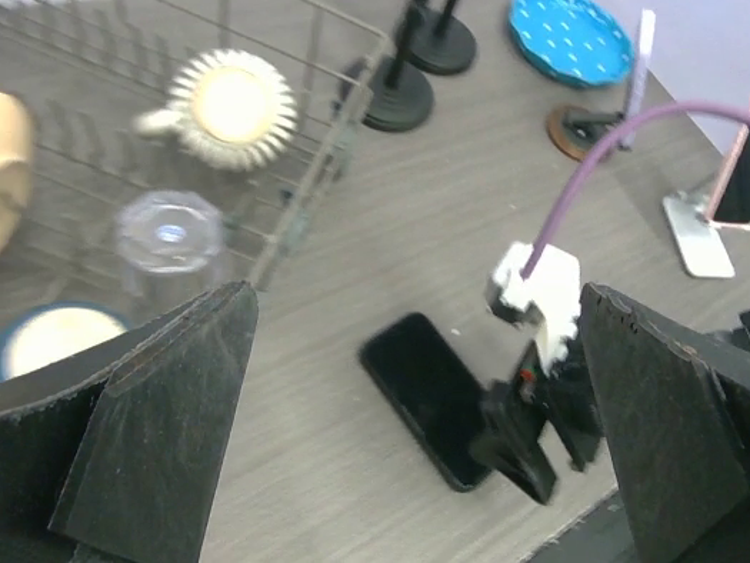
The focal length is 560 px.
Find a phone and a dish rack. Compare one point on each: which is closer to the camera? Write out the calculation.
Phone: at (415, 366), depth ≈ 49.1 cm
Dish rack: at (90, 63), depth ≈ 55.8 cm
Compare the depths: 49.1 < 55.8
Closer to the camera: phone
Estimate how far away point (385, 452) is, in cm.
45.7
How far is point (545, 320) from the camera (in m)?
0.338
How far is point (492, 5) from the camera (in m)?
0.816
